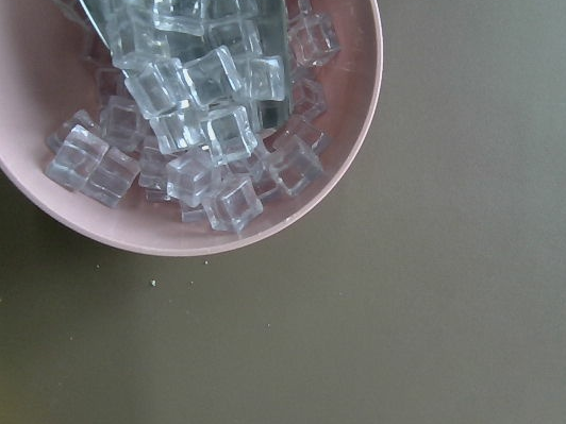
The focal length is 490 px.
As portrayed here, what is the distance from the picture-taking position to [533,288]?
365mm

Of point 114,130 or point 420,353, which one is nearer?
point 114,130

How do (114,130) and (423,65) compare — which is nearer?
(114,130)

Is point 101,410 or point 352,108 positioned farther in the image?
point 101,410

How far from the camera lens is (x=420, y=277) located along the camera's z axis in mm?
355

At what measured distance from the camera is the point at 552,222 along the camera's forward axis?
0.36 m

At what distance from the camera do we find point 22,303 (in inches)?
12.77

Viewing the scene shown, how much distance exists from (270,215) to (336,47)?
0.347ft

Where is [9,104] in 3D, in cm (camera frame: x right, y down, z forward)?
(-13.8, -5.4, 24.8)

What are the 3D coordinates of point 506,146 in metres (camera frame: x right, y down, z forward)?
(0.163, -0.048, 0.356)

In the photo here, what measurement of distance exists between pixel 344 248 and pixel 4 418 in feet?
0.83

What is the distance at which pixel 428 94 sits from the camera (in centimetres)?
34.7

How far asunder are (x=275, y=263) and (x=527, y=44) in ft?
0.79

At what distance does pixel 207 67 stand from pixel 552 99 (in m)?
0.26

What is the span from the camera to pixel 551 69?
356 millimetres

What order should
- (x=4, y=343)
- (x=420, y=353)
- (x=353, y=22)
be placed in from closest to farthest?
(x=353, y=22) < (x=4, y=343) < (x=420, y=353)

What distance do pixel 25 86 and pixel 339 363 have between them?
0.27m

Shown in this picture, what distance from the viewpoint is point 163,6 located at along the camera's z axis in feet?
0.78

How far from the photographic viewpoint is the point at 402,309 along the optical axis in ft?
1.16

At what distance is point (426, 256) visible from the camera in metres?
0.35

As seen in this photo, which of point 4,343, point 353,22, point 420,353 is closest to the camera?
point 353,22

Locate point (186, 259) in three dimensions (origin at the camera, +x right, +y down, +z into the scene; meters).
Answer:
(-0.065, 0.032, 0.335)

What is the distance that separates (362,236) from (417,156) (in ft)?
0.23
